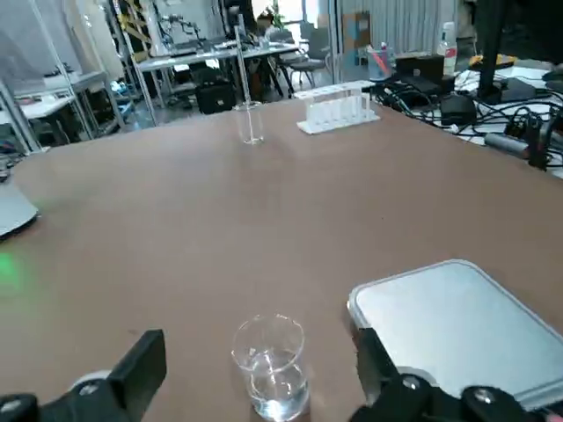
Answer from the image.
Out of point <55, 103> and point <327, 156>, the one further from the camera is point <55, 103>.
Weighing point <335, 378> against point <241, 257> for camera distance, the nearer is point <335, 378>.
The distance from point <335, 378> to point <403, 410> is 9.8 in.
Ranking point <435, 119> and point <519, 63> by depth, the farther comes out as point <519, 63>.
The distance from the camera to point <403, 410> is 3.3 in.
Point <55, 103> and point <519, 63> are 107.1 in apart.
